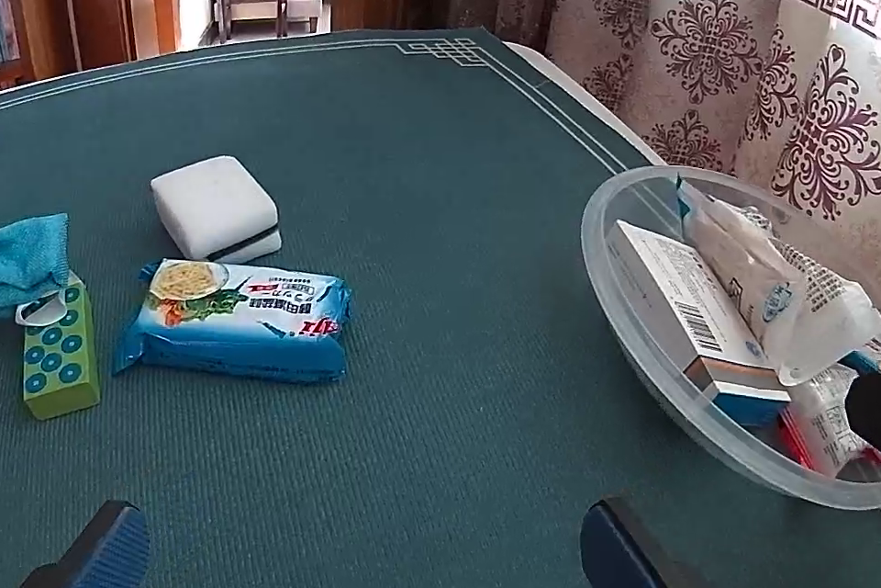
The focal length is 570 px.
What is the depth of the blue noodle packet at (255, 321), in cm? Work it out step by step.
True size ≈ 8.1 cm
Endpoints: (136, 316), (343, 326)
Apparent size = √((343 − 136)² + (326 − 316)²) = 207 px
Distance from the camera = focal length × true size ÷ apparent size = 570 × 8.1 ÷ 207 = 22.3 cm
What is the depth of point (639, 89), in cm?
54.9
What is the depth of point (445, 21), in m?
0.825
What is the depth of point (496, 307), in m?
0.255
